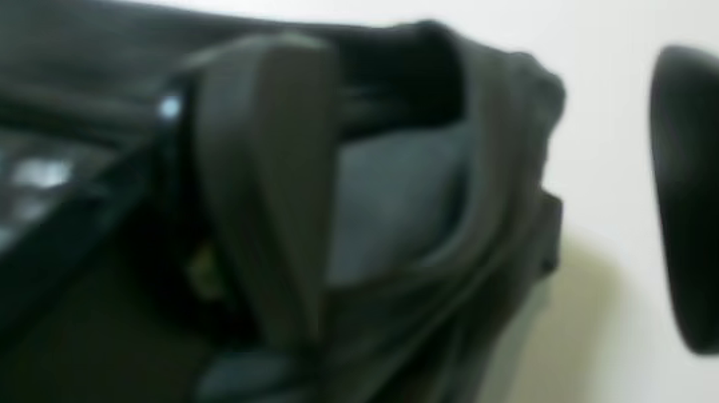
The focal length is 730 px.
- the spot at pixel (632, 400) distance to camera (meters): 0.185
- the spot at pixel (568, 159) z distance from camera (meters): 0.204
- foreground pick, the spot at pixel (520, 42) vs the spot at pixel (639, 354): spot at pixel (639, 354)
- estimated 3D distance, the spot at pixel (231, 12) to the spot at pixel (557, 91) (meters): 0.100
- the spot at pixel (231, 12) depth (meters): 0.226
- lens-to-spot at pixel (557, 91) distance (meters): 0.209
